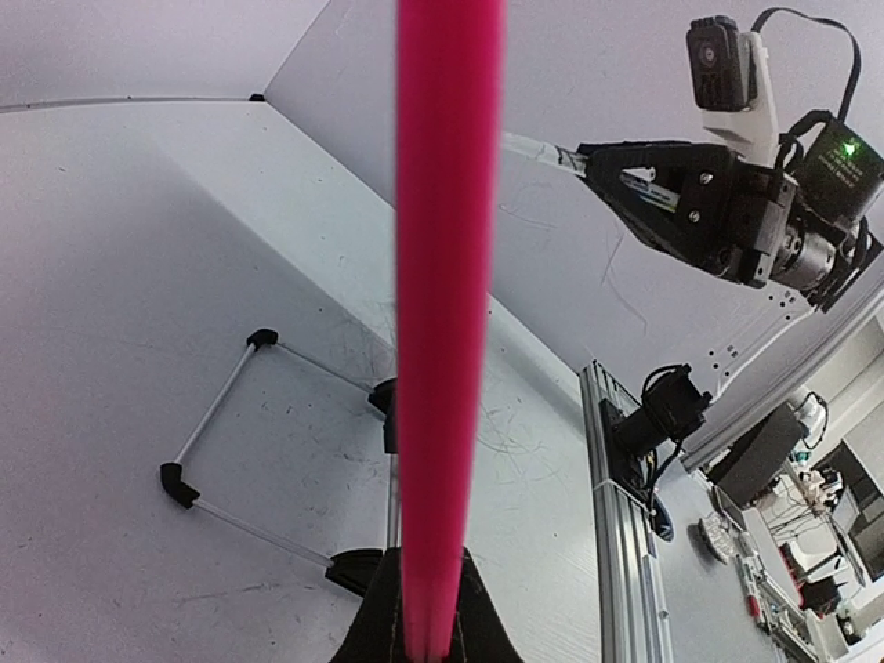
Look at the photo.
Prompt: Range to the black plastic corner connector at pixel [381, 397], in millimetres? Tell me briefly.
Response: 366 millimetres.

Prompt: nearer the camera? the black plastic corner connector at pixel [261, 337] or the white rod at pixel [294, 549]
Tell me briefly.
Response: That's the white rod.

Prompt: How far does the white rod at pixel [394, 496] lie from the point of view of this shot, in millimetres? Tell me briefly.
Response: I'd estimate 312 millimetres.

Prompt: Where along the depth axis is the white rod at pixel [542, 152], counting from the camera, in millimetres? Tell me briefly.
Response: The white rod at pixel [542, 152] sits about 215 millimetres away.

